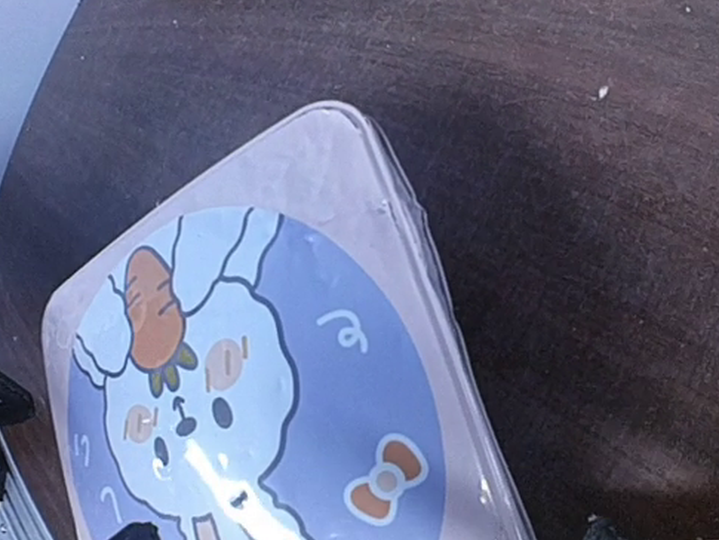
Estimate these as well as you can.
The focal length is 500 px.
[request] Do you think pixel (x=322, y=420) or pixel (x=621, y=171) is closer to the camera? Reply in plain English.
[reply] Looks like pixel (x=322, y=420).
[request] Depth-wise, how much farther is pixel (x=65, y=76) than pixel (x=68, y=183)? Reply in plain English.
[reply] Close to 2.5 in.
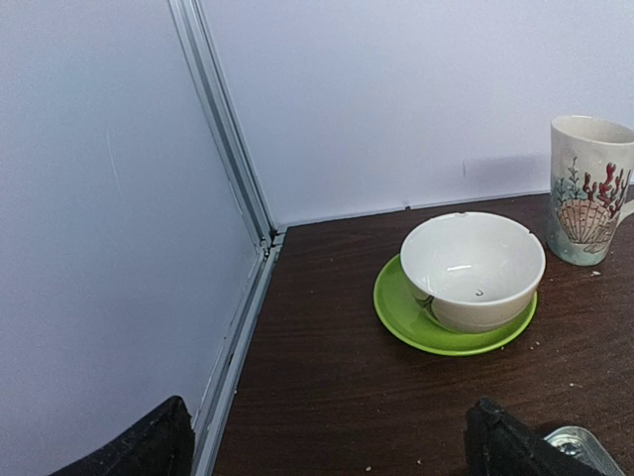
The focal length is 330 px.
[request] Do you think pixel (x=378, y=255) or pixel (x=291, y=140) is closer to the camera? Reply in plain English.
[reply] Looks like pixel (x=378, y=255).
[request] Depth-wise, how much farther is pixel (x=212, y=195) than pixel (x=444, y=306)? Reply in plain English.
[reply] Close to 7.4 in.
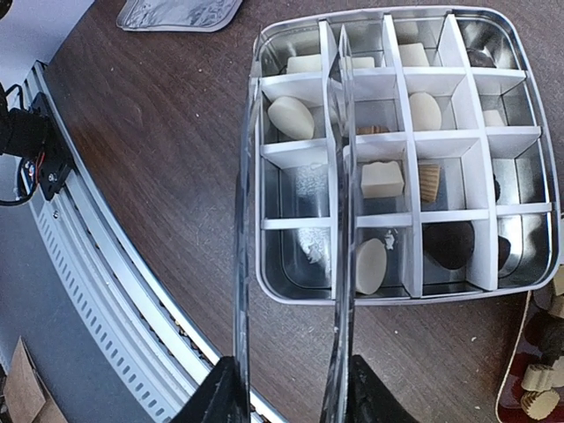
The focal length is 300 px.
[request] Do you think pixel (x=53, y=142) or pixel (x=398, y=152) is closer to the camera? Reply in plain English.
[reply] Looks like pixel (x=398, y=152).
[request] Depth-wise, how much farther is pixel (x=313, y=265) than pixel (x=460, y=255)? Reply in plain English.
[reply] Close to 1.8 in.
